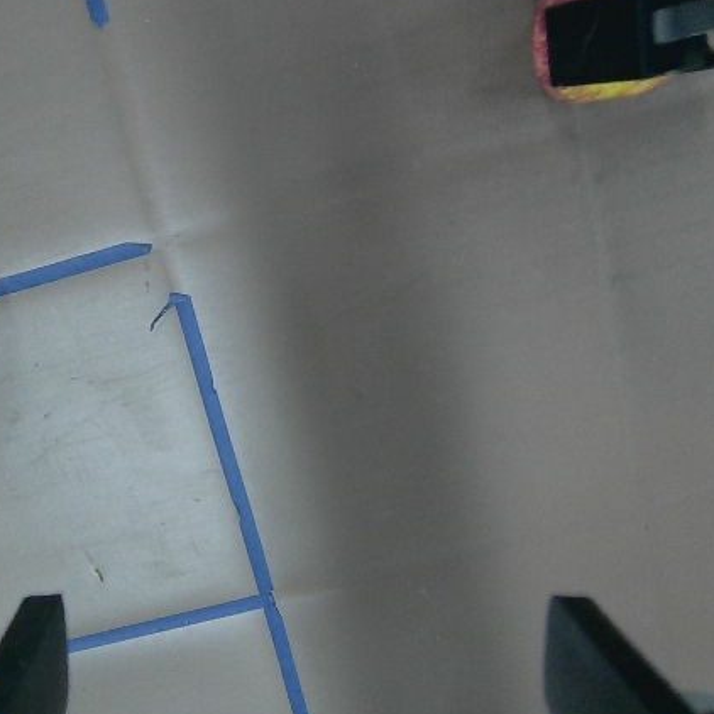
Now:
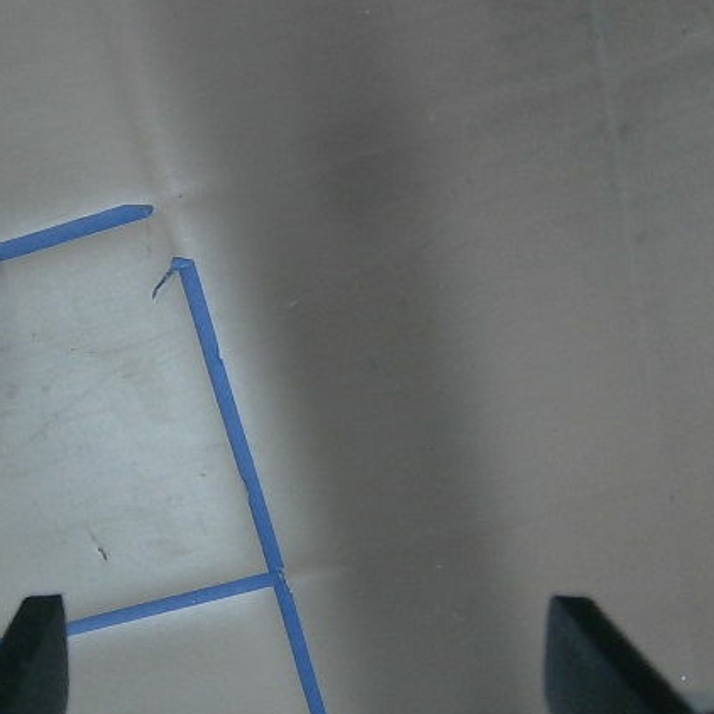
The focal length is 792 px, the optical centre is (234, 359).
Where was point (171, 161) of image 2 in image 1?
[170, 202]
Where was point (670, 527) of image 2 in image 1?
[646, 555]
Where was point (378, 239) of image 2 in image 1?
[365, 278]
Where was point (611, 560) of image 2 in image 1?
[589, 587]
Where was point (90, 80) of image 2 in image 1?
[94, 126]
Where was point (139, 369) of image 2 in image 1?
[137, 398]
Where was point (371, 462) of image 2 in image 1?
[358, 490]
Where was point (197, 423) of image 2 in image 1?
[191, 450]
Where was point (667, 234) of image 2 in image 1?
[640, 276]
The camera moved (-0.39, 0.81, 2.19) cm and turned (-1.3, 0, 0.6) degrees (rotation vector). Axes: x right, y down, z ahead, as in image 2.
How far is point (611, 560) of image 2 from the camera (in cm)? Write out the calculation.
In image 1: (589, 587)
Lens distortion: small
With the camera's turn undone = (589, 587) rotated by (1.3, 0, -0.6) degrees = (589, 564)
Parallax in x = 589 - 611 = -22 px
Pixels from centre = 589 - 234 = 355 px
Depth = (focal length · move right - pixels from centre · move ahead) / parallax = (792 · (-0.39) - 355 · 2.19) / (-22) = (-308.88 - 777.45) / (-22) = -1086.33 / (-22) = 49.4 cm
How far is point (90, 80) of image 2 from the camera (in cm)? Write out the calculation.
In image 1: (94, 126)
Lens distortion: small
With the camera's turn undone = (94, 126) rotated by (1.3, 0, -0.6) degrees = (90, 108)
Parallax in y = 108 - 80 = 28 px
Pixels from centre = 108 - 359 = -251 px
Depth = (focal length · move down - pixels from centre · move ahead) / parallax = (792 · 0.81 - (-251) · 2.19) / 28 = (641.52 - (-549.69)) / 28 = 1191.21 / 28 = 42.5 cm
